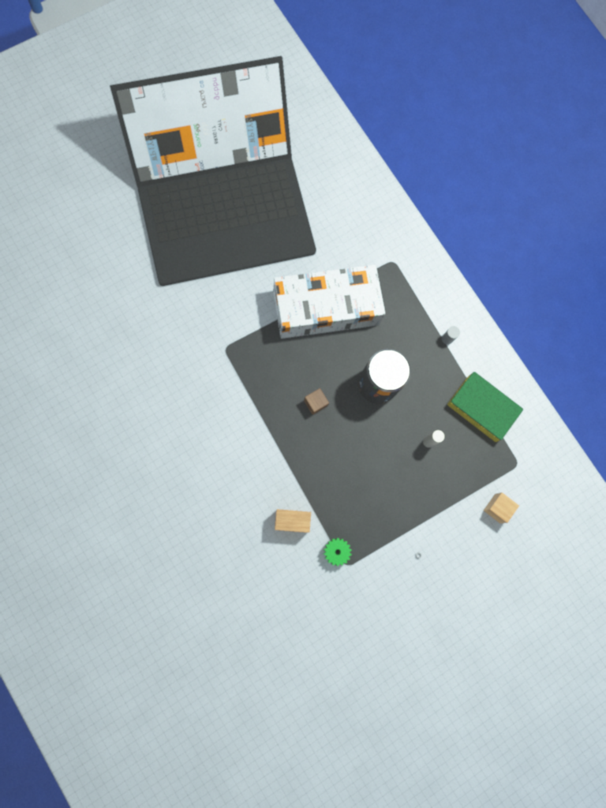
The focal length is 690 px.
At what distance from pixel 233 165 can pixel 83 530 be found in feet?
2.38

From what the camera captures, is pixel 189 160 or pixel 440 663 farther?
pixel 189 160

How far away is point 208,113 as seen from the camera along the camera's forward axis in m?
1.22

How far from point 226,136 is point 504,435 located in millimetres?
742

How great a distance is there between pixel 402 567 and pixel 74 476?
591mm

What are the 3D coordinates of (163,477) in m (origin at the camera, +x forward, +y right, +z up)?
(1.196, -0.243, -0.129)

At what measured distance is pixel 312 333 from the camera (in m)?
1.26

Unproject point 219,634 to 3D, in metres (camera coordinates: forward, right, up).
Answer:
(1.151, -0.140, -0.388)

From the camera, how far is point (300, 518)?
3.787 feet

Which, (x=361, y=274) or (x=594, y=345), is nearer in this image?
(x=361, y=274)

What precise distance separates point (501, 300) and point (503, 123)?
62.8 cm

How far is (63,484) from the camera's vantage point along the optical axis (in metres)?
1.18

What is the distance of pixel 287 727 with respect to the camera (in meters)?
1.13

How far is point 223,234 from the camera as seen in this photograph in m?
1.28

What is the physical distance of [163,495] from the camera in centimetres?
119.0

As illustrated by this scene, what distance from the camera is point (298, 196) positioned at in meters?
1.31

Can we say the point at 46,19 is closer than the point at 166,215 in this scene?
No
